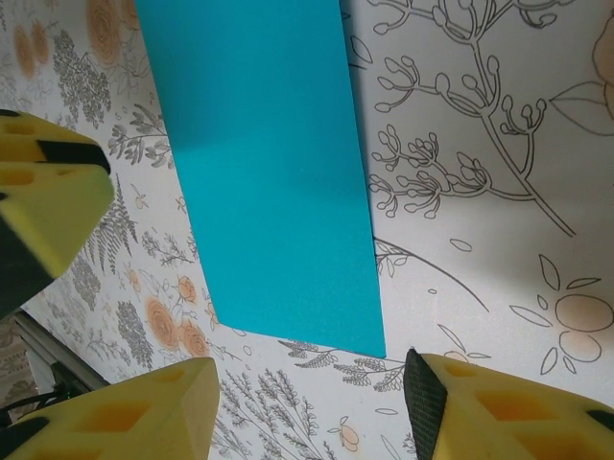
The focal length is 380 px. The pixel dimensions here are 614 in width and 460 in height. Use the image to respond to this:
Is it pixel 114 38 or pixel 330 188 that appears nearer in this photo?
pixel 330 188

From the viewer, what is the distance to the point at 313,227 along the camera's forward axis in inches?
5.86

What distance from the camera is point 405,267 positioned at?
130 millimetres

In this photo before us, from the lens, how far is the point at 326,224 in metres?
0.144

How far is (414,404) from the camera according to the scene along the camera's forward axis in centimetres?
8.7

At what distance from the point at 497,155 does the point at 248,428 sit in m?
0.211

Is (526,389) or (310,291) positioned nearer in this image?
(526,389)

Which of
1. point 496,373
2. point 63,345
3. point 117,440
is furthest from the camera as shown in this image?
point 63,345

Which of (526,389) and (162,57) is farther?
(162,57)

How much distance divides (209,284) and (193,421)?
0.412ft

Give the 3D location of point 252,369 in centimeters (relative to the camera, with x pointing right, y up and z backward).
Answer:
(-3.2, -7.8, -20.9)

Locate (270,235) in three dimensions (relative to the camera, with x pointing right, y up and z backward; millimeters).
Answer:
(-17, -2, -164)

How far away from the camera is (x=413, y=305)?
131mm

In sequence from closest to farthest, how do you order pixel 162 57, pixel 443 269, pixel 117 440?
pixel 117 440, pixel 443 269, pixel 162 57

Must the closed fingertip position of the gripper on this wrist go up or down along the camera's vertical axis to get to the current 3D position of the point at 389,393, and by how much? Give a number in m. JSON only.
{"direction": "down", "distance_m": 0.030}

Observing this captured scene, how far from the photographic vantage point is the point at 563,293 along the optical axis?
0.101 m

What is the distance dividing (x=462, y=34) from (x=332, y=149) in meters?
0.052

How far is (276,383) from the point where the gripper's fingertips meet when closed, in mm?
115

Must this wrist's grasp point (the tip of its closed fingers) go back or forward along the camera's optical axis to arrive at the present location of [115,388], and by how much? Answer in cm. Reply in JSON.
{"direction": "back", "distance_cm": 2.1}

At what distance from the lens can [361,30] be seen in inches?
4.63

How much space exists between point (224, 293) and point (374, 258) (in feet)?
0.298

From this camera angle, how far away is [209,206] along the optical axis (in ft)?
0.596

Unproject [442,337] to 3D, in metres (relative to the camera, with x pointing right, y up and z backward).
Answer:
(0.045, -0.037, -0.128)

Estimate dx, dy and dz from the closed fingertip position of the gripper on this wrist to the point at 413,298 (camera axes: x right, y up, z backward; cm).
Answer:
(3.5, 1.1, -3.8)

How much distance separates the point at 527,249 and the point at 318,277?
0.254 feet

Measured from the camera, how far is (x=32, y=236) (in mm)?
116

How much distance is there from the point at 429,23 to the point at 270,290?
0.401 feet
